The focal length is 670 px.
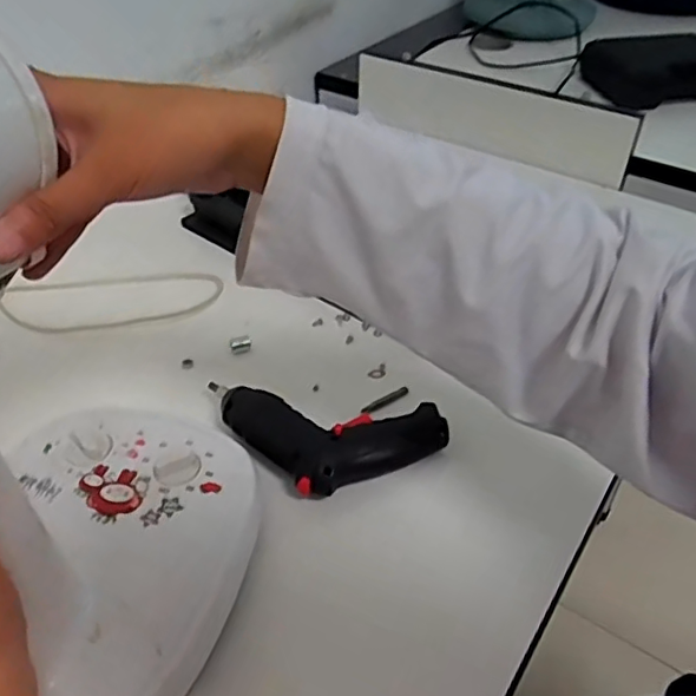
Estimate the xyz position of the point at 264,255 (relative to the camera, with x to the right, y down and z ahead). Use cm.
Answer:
(-4.1, -4.5, 32.9)

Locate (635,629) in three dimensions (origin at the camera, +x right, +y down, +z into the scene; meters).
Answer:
(0.475, 0.466, 1.109)

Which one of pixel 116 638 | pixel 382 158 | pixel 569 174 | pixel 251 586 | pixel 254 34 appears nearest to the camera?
pixel 382 158

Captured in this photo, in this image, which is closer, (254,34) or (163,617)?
(163,617)

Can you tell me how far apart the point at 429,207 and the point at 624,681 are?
105.9 centimetres

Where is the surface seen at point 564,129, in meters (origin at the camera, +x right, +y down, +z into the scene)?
(0.268, -0.271, 0.830)

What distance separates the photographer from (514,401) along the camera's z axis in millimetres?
371

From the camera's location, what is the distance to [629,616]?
110.6cm

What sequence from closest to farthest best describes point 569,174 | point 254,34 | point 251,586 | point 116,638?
1. point 116,638
2. point 251,586
3. point 569,174
4. point 254,34

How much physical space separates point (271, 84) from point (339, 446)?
0.80 metres

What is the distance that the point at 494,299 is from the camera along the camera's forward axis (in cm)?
32.6

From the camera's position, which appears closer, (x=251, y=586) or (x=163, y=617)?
(x=163, y=617)

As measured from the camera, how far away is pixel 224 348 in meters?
0.60

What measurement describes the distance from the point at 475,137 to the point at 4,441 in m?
0.68

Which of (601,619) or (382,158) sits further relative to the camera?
(601,619)

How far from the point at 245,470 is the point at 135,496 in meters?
0.07

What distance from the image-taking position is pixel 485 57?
1.15 metres

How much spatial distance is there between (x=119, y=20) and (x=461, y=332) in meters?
0.90

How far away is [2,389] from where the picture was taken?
57.8 cm

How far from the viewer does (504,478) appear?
50.6 centimetres

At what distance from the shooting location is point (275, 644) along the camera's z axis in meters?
0.43

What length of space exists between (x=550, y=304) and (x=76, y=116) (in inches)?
8.90

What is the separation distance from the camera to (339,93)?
3.686ft
